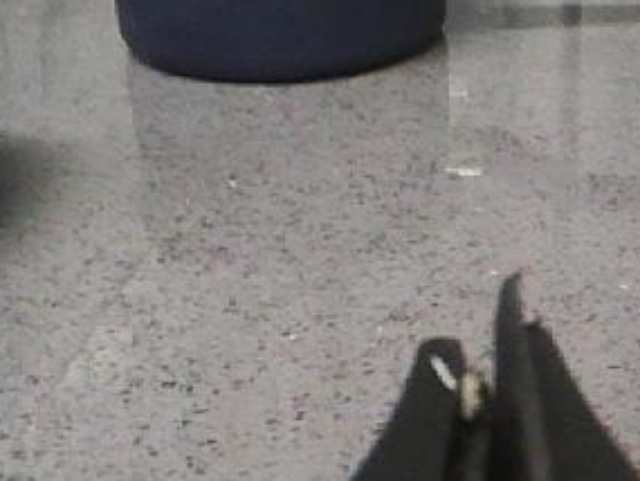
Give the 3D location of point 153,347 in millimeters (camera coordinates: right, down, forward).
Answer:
(-44, 28, 310)

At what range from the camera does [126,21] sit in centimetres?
51.5

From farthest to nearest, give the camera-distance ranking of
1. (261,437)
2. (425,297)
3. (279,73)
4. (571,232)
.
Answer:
(279,73) > (571,232) > (425,297) > (261,437)

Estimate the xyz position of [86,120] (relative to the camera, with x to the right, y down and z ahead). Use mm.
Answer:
(-94, -50, 467)

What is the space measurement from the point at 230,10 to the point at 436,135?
0.378 ft

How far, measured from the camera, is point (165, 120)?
18.05 inches

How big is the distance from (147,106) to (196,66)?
3.4 cm

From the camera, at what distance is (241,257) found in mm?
348

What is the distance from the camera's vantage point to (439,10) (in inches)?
19.81

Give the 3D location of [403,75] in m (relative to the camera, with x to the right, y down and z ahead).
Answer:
(0.036, -0.072, 0.480)

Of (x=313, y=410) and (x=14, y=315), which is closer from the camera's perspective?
(x=313, y=410)

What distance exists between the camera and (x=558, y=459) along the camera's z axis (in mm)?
87

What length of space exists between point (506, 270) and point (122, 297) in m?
0.112

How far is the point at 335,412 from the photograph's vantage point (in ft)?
0.901

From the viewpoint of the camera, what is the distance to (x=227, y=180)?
39.9 centimetres

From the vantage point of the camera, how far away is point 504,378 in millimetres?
101

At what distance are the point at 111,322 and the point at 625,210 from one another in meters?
0.161

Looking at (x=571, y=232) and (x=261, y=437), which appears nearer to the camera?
(x=261, y=437)

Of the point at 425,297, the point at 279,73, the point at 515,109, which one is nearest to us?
the point at 425,297

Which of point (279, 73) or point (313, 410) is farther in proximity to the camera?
point (279, 73)

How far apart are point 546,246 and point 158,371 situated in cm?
12.0

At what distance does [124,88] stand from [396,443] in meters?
0.423

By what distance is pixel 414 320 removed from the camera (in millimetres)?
307
